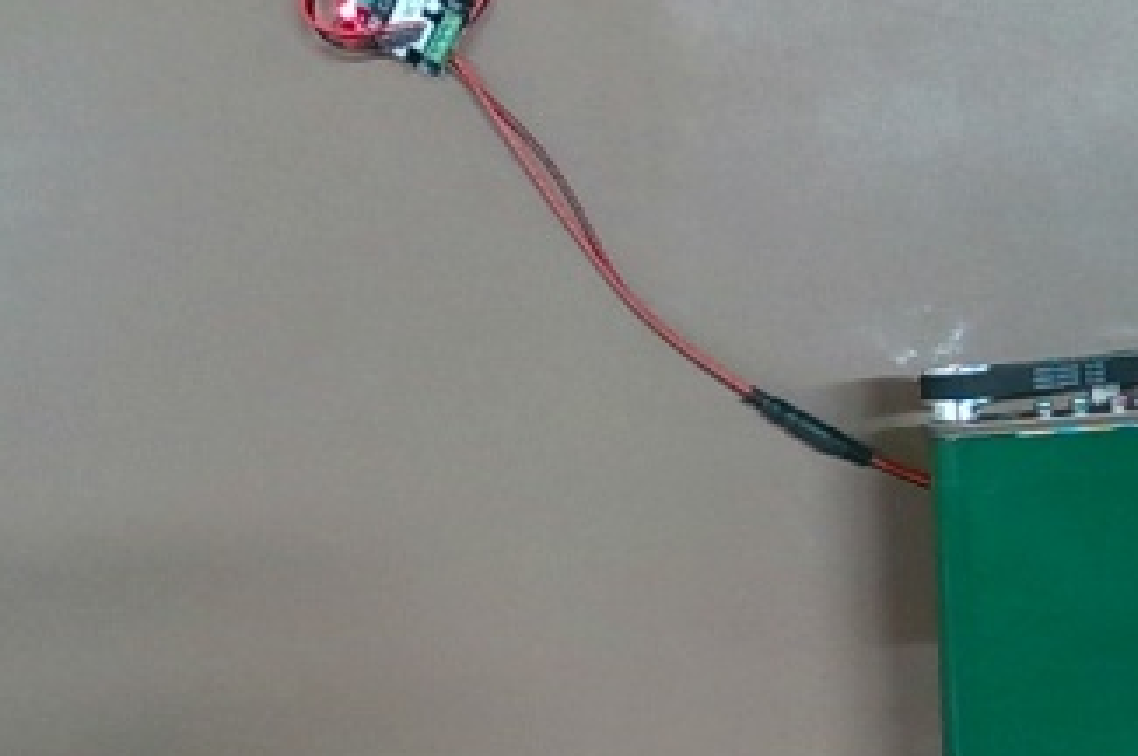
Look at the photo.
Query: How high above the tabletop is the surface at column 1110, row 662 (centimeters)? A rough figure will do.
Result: About 7 centimeters
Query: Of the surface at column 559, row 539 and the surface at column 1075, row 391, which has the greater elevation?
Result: The surface at column 1075, row 391
